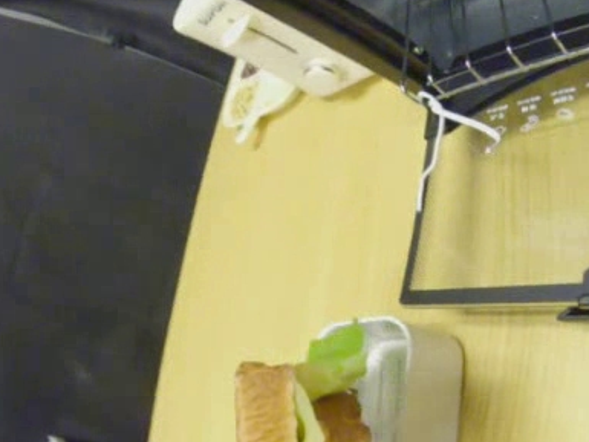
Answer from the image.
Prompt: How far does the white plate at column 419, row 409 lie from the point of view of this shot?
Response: The white plate at column 419, row 409 sits about 0.20 metres away.

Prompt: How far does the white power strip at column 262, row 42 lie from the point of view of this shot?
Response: The white power strip at column 262, row 42 sits about 0.37 metres away.

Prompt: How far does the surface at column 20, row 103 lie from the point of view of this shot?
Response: The surface at column 20, row 103 sits about 0.78 metres away.

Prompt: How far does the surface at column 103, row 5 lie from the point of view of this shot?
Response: The surface at column 103, row 5 sits about 0.78 metres away.

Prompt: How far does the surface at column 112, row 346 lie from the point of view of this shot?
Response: The surface at column 112, row 346 sits about 0.82 metres away.

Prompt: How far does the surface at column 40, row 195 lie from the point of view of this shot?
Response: The surface at column 40, row 195 sits about 0.79 metres away.

